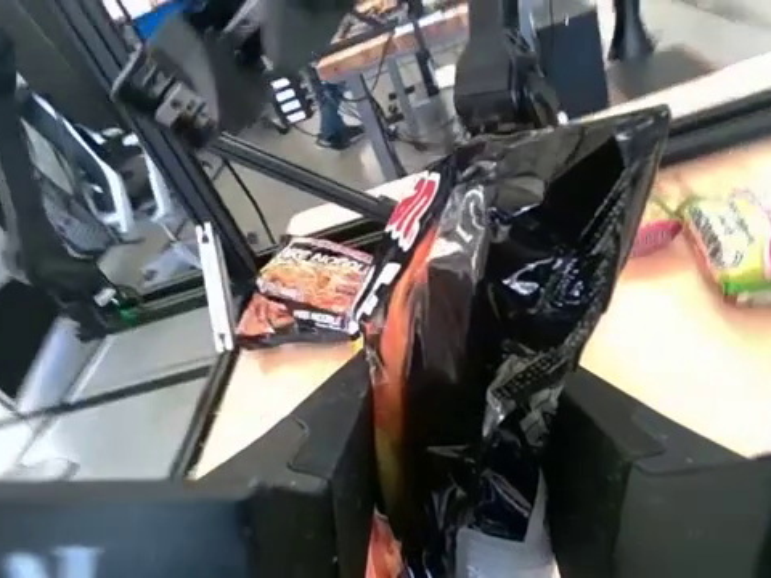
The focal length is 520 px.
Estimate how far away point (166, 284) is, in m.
0.73
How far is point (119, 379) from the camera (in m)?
2.17
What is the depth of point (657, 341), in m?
0.38
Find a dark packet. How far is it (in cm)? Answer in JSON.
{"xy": [511, 227], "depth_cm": 7.1}
